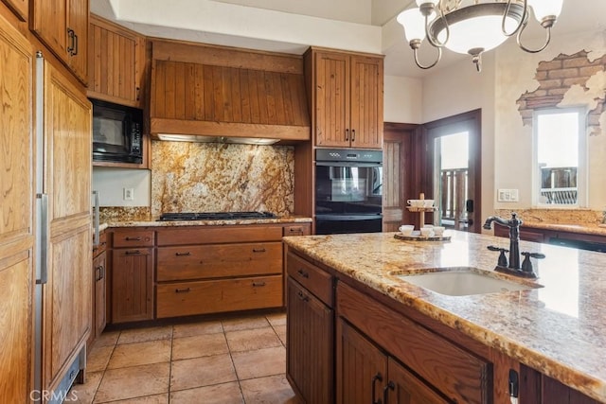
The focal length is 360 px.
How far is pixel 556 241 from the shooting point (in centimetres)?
282

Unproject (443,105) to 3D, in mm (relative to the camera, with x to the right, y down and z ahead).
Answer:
(1600, -1099, 4121)

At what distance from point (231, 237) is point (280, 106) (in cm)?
135

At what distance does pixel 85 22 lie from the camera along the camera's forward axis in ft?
6.99

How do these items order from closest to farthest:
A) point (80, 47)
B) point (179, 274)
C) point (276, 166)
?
point (80, 47)
point (179, 274)
point (276, 166)

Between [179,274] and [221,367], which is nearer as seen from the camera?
[221,367]

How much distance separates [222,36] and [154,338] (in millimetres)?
2636

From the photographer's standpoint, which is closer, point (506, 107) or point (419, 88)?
point (506, 107)

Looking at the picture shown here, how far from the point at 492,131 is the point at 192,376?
330 centimetres

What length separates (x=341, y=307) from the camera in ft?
4.68

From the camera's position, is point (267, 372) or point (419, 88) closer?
point (267, 372)

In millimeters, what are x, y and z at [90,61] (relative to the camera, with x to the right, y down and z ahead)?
(-1700, -1128, 2896)

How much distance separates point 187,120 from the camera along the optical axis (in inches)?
124

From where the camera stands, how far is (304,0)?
373cm

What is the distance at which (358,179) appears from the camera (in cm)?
365

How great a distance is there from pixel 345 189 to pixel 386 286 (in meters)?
2.55

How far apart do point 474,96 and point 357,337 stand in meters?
3.23

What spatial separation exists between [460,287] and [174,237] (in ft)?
7.80

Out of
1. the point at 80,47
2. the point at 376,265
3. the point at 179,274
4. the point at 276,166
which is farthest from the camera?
the point at 276,166

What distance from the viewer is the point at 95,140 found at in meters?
2.88

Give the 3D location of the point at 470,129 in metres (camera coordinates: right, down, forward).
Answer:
(1.74, -0.76, 3.78)

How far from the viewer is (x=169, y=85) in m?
3.21

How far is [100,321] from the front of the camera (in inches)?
106
